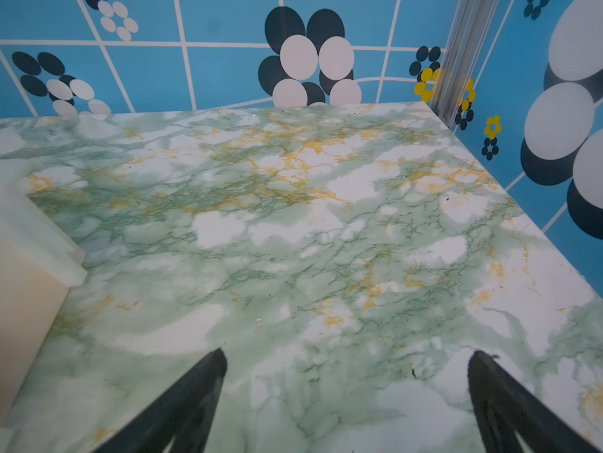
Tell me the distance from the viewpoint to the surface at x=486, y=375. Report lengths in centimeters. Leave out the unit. 7.5
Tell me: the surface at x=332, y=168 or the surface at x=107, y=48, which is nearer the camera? surface at x=332, y=168
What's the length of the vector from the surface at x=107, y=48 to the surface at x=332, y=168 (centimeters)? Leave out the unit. 32.8
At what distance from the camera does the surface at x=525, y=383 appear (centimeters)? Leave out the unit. 14.3
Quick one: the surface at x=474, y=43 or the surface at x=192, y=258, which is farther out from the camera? surface at x=474, y=43
